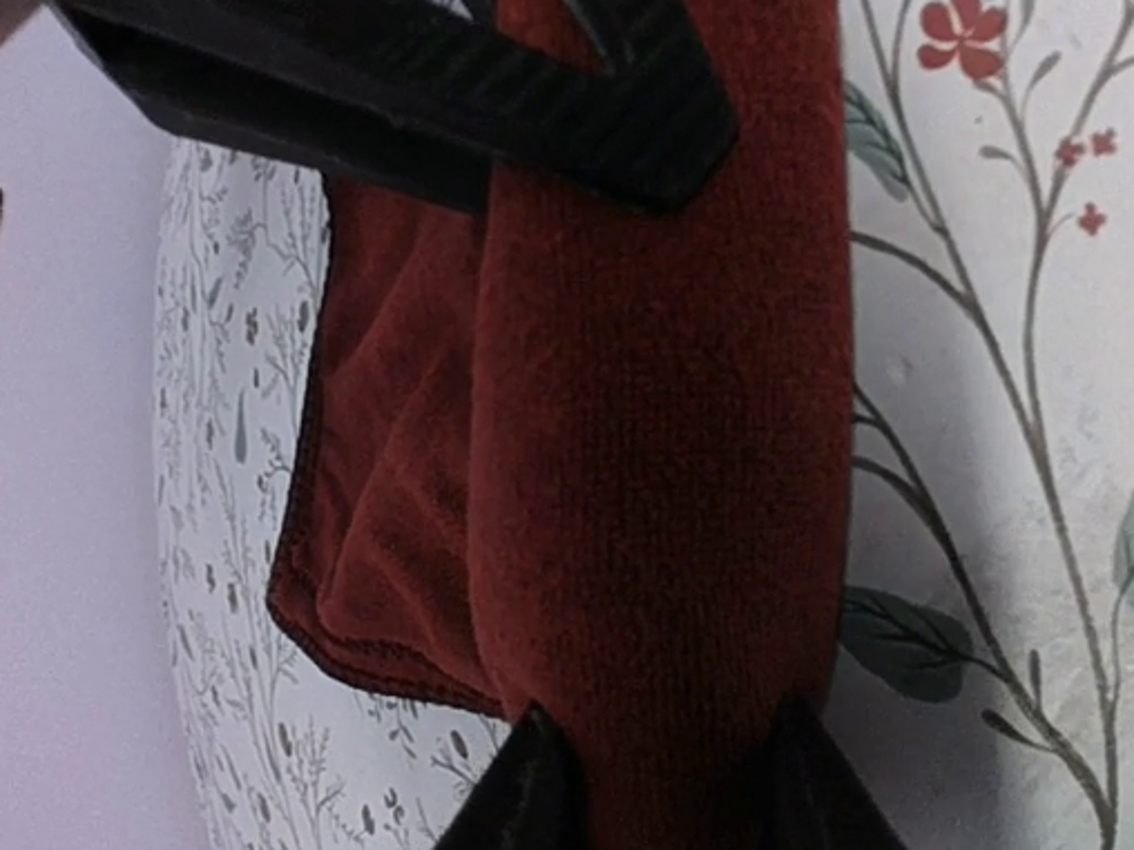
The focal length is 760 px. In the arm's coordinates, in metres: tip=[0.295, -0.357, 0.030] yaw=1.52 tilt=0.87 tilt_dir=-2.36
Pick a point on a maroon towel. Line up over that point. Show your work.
Maroon towel: at (572, 503)
Where the gripper would land: (778, 676)
Error right in the picture ~ 0.003 m
Error up in the picture ~ 0.033 m
Picture right, in the arm's axes = (cos(yaw), sin(yaw)) = (cos(1.52), sin(1.52)) = (0.051, 0.999)
Picture up, in the arm's axes = (-sin(yaw), cos(yaw)) = (-0.999, 0.051)
Move = error right * picture right + error up * picture up = 0.003 * (0.051, 0.999) + 0.033 * (-0.999, 0.051) = (-0.033, 0.005) m
New position = tip + move = (0.295, -0.357) + (-0.033, 0.005) = (0.262, -0.352) m
Distance to move = sqrt((-0.033)**2 + 0.005**2) = 0.033 m
Lined up before the move (within 0.02 m)? 0.033 >= 0.02, so no
